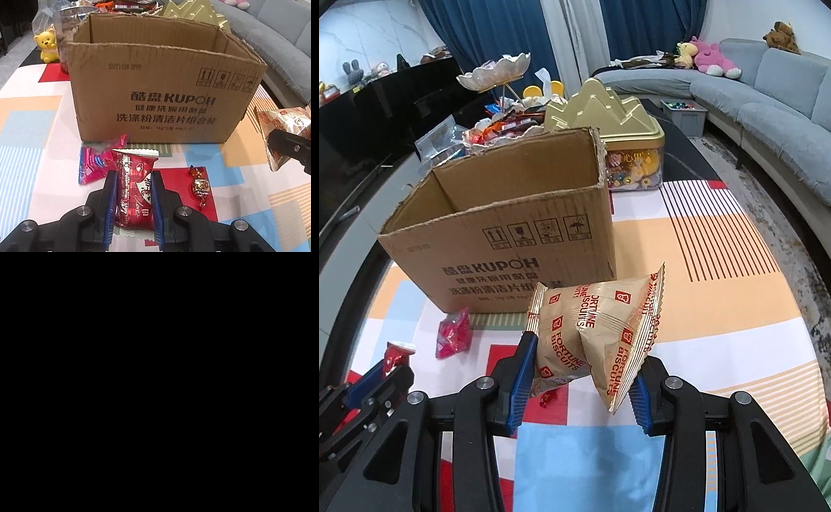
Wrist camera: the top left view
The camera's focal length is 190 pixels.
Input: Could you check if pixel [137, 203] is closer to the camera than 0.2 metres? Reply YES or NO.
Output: YES
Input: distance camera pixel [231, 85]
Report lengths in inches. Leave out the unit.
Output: 8.2
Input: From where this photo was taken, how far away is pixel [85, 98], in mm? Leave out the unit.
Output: 197
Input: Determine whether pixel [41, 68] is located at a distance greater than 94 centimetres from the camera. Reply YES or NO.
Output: NO
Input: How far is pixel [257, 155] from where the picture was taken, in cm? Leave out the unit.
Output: 29.8
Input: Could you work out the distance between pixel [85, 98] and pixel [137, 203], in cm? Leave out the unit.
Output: 14.0
